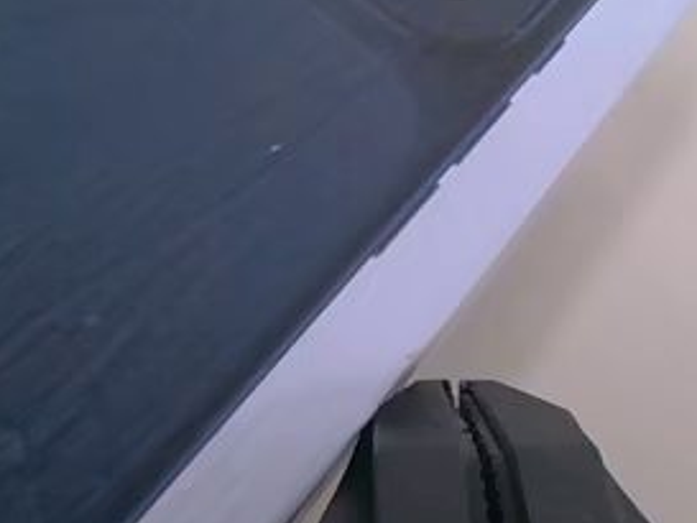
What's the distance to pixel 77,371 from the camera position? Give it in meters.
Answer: 0.081 m
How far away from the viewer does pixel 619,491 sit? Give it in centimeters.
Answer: 8.0 cm
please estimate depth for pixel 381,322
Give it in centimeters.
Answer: 9.1 cm
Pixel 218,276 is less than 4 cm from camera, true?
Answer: no
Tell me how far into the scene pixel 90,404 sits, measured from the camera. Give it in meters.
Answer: 0.080 m
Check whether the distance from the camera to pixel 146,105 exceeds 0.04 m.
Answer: yes
